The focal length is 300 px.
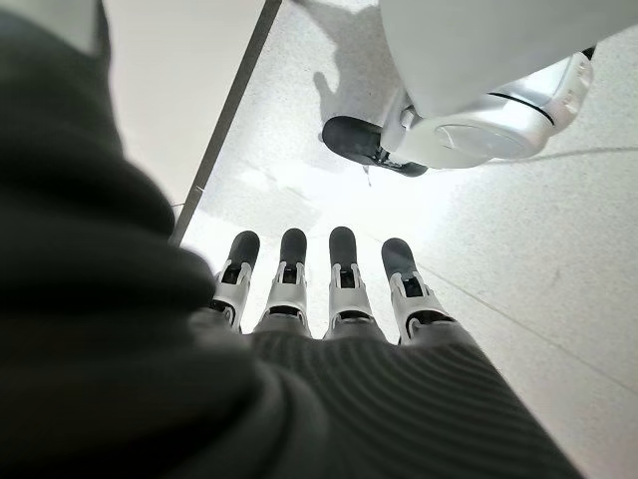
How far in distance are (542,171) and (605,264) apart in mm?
187

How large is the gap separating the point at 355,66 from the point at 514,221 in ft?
1.192

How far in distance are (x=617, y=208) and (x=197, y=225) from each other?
706 millimetres

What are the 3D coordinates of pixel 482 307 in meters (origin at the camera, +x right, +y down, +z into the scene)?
(0.336, 0.116, 0.520)

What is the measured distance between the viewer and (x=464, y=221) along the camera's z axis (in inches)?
19.56

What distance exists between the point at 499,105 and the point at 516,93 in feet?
0.035

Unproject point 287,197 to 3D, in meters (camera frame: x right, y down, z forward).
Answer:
(-0.009, -0.085, 0.553)

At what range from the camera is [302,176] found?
0.541 metres

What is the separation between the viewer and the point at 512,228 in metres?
0.485

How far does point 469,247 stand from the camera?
504 mm

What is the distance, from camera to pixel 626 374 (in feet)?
1.590

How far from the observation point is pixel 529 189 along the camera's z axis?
0.468m

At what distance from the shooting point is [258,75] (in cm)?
50.9

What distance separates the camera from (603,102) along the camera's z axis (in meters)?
0.422

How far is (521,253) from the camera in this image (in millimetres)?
490

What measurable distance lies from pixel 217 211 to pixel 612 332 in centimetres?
71.7

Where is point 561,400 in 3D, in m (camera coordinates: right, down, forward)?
(0.487, 0.286, 0.522)

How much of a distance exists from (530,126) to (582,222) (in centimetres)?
40.9
